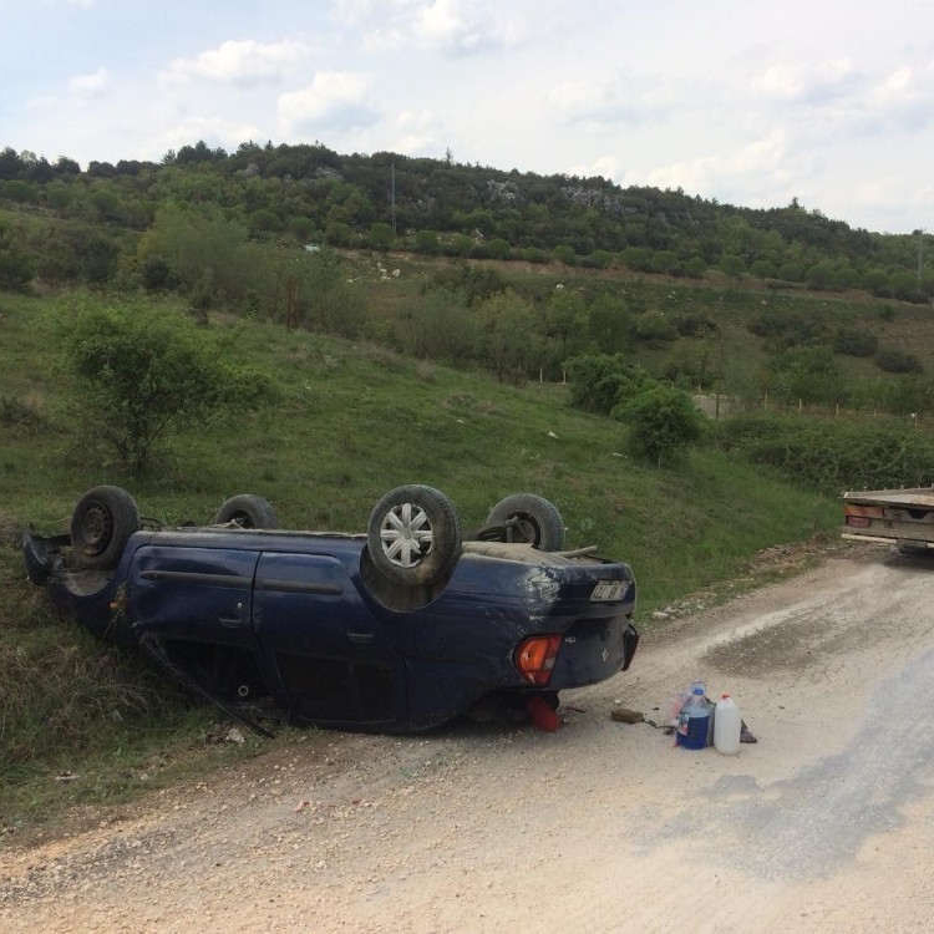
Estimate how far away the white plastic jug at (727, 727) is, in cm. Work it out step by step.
Endpoints: (729, 693), (725, 755)
Real span ~ 36.7 cm
Span in pixels = sqrt((729 - 725)**2 + (755 - 693)**2) = 62 px
Focal length ~ 950 px
Depth = focal length * real span / span in pixels = 950 * 36.7 / 62 = 562.3 cm
